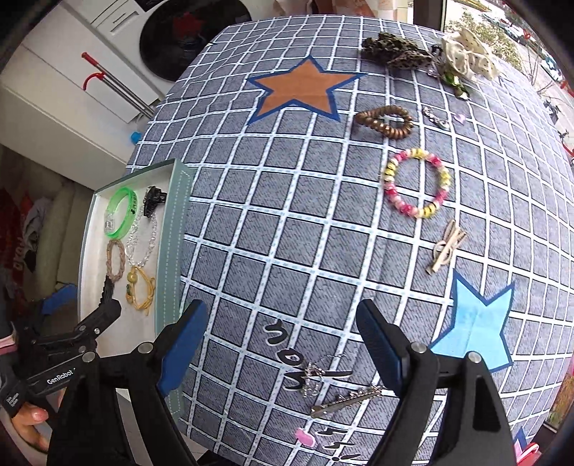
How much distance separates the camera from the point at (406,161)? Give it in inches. Roughly 6.9 inches.
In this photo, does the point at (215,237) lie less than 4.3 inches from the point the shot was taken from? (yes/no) No
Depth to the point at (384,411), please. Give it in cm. It's 13.4 centimetres away.
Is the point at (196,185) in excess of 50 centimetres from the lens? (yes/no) No
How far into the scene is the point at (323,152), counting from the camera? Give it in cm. I'd estimate 19.9 centimetres.
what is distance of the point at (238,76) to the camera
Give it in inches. Its depth is about 10.2 inches.
